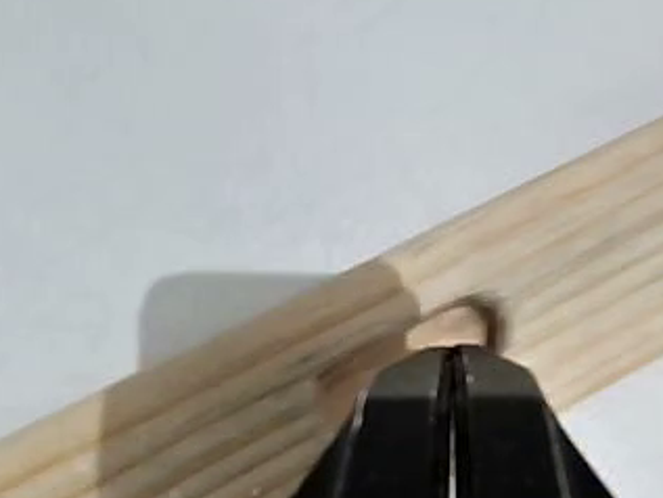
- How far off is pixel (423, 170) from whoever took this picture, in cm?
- Approx. 11.9 cm.
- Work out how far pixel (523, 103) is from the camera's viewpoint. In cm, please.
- Approx. 12.1 cm.
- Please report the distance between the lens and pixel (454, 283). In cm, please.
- Approx. 11.2 cm.
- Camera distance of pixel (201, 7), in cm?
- Approx. 12.6 cm.
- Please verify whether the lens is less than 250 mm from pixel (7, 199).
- Yes.
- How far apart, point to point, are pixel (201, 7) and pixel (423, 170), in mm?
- Approx. 49 mm.
